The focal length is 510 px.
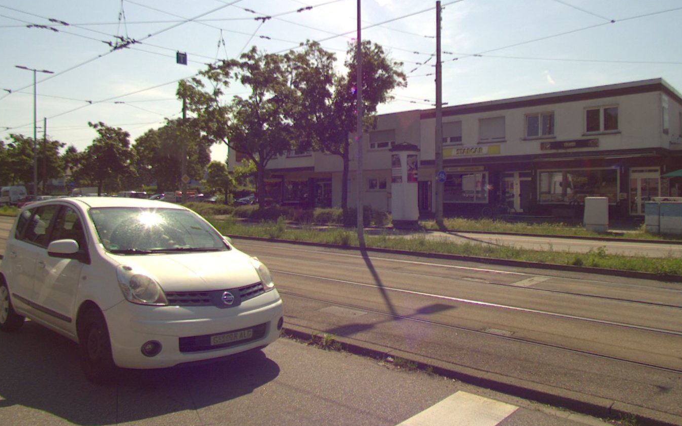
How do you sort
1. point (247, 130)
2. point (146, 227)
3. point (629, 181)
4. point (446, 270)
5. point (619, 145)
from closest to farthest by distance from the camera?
point (146, 227) → point (446, 270) → point (619, 145) → point (629, 181) → point (247, 130)

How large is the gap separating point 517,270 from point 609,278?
1709 mm

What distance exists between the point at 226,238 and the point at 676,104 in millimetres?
29223

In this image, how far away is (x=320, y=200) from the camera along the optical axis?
41747mm

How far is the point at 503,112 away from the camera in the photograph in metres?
29.2

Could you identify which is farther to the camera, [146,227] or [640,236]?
[640,236]

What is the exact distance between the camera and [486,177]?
3849 cm

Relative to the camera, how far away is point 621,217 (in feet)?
88.4

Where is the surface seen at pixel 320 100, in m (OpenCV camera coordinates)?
(-1.11, -6.04, 27.75)

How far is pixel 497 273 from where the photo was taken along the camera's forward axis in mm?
10086

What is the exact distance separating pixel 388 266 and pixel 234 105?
25388mm

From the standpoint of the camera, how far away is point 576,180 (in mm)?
28569

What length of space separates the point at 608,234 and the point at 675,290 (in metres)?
12.7

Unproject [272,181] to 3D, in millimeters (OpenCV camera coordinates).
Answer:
(-6314, -2829, 47094)

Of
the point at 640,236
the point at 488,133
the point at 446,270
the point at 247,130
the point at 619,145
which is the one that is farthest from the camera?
the point at 247,130

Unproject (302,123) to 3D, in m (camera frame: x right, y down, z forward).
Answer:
(-2.13, -4.81, 27.86)

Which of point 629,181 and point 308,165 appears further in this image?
point 308,165

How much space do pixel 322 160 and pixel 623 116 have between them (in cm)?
2138

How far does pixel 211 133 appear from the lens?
112ft

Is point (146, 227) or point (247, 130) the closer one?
point (146, 227)

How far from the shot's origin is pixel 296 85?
33.8 metres

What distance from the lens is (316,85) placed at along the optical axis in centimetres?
2781

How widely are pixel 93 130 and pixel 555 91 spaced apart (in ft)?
155
